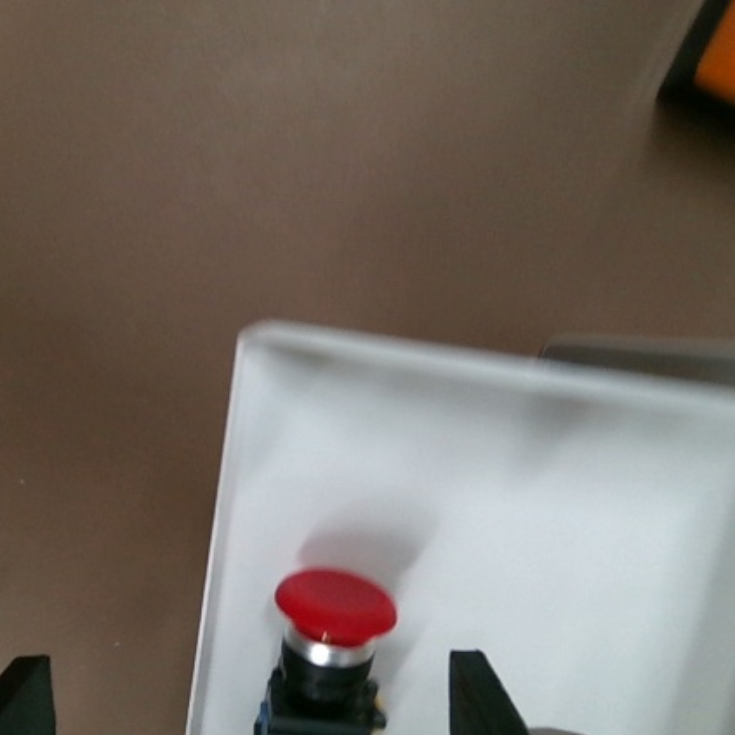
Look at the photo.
Which way is the red button at (324,685) from the fingertips, left or right, and how far? Answer in centimeters. Roughly is fine.
right 2 centimeters
How much lateral travel brings the tool tip in line with the tray at (553,522)? Answer in centimeters. Roughly is fine.
right 10 centimeters
how far up or down should you move the gripper, in its own frame, to line up on the red button at (324,685)? Answer in centimeters. Roughly is fine.
down 3 centimeters
